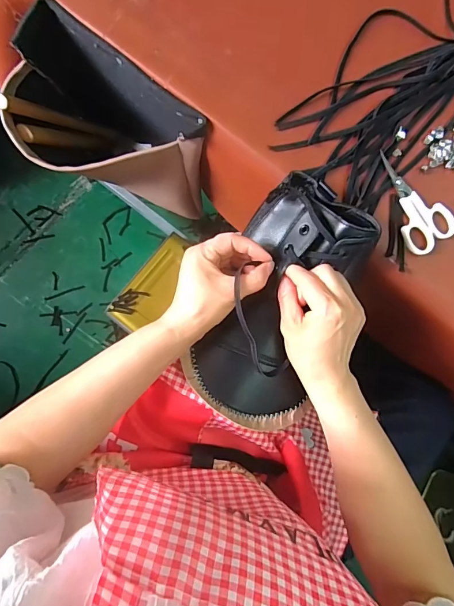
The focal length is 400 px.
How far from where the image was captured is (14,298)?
1.062 m

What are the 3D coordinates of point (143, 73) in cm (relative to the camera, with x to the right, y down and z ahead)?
(-8.6, -23.6, 41.1)

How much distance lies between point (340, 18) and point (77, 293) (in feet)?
2.876

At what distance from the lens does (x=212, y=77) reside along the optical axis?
41.7 cm

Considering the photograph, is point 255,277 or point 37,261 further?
point 37,261

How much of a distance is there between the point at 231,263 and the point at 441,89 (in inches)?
12.27

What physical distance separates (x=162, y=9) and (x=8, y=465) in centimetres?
45.3

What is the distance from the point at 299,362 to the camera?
14.87 inches

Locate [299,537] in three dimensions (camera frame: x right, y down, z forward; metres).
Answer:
(0.050, 0.163, 0.275)

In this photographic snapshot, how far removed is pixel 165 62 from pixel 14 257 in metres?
0.847

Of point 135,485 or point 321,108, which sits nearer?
point 135,485

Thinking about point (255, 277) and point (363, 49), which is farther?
point (363, 49)

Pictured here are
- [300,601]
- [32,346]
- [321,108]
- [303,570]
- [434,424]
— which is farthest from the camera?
[32,346]

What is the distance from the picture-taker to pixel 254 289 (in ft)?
1.249

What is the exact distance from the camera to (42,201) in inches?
43.17

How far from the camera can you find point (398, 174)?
43.5 centimetres

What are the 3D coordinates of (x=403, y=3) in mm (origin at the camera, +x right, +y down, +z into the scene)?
(199, -338, 454)

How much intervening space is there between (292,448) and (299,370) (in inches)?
5.01

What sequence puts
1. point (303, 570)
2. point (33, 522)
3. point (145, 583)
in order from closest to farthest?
point (145, 583)
point (303, 570)
point (33, 522)

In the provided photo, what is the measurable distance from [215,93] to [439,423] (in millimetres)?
532

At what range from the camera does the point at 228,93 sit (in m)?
0.417

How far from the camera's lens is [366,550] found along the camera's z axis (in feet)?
1.180

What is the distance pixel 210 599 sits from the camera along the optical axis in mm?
199
